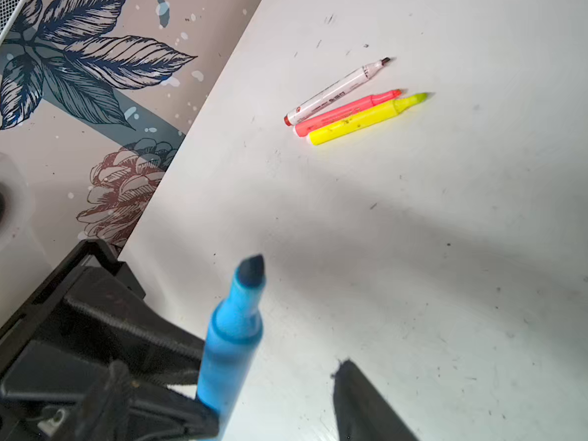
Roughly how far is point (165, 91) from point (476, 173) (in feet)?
1.851

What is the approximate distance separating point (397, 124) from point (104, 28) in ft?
1.719

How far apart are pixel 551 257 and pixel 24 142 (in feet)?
2.264

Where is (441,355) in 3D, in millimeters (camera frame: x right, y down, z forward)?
(92, 81, 250)

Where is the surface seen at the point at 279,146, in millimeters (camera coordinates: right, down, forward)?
(-22, -89, 427)

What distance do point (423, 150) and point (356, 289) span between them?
12.4 centimetres

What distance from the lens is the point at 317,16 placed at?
0.476m

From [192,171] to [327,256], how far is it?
31.6cm

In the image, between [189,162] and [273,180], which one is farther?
[189,162]

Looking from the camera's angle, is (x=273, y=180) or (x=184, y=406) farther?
(x=273, y=180)

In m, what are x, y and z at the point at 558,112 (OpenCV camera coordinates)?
(0.174, -0.070, 0.257)

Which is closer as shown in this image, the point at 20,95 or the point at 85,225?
the point at 20,95

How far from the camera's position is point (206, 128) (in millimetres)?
571

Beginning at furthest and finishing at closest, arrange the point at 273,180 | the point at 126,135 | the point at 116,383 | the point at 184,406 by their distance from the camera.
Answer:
the point at 126,135 > the point at 273,180 > the point at 184,406 > the point at 116,383

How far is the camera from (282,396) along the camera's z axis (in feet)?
1.006

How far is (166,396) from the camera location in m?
0.131

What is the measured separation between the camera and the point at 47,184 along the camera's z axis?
1.796ft

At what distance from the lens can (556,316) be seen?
22.4 centimetres

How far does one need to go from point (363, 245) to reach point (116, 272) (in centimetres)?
20.4

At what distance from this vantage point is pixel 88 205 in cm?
60.6

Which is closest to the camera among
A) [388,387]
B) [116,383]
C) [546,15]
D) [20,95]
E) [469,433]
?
[116,383]

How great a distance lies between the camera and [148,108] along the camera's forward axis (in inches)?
24.17

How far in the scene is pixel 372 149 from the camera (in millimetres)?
339
